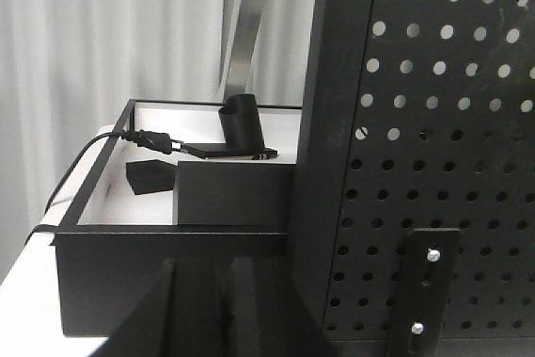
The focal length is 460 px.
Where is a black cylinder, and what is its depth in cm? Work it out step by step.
Position in the image: (239, 115)
Opposite edges: (235, 95), (245, 148)
Size in the image = √((245 - 235)² + (148 - 95)²) = 54 px
Actual size ≈ 7.5 cm
Distance = focal length × actual size / size in the image = 460 × 7.5 / 54 = 63.9 cm
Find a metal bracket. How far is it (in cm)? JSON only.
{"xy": [432, 249], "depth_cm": 24.2}
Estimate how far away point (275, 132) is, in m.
0.671
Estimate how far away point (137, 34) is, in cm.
89.0
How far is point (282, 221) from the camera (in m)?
0.281
